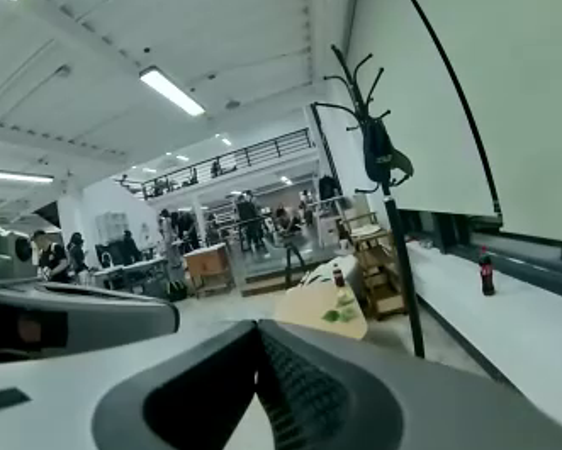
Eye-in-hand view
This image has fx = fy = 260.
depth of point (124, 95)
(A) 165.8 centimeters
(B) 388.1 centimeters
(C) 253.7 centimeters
C
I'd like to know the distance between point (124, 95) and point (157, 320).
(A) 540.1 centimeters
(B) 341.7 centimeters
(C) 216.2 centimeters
B
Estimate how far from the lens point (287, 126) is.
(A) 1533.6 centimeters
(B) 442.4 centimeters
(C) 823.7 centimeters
B
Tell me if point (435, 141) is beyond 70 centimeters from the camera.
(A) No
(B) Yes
B
